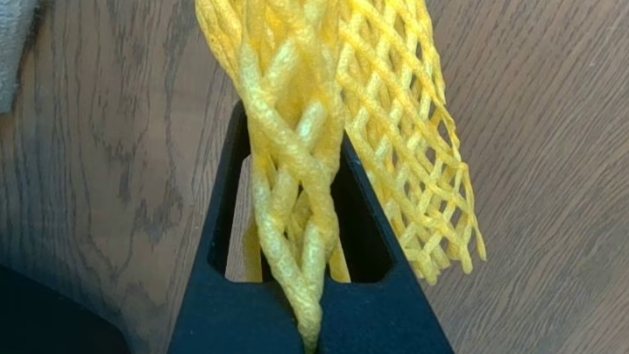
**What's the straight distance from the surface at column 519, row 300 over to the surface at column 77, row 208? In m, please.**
Approx. 0.416 m

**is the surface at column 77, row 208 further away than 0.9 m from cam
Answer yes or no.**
No

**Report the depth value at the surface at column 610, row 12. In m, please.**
Approx. 0.417 m

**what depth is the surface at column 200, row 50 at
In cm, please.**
Approx. 40.5 cm

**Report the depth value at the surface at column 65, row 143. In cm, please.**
Approx. 44.2 cm

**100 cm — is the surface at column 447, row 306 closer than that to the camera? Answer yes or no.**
Yes

